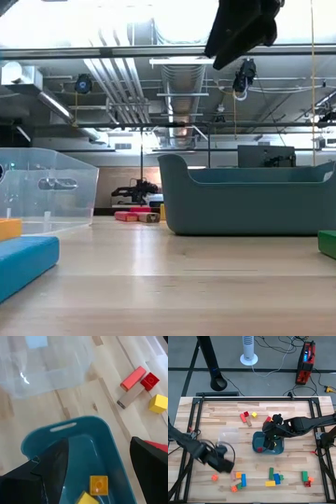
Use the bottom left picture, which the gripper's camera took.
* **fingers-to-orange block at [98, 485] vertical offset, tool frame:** Down 15 cm
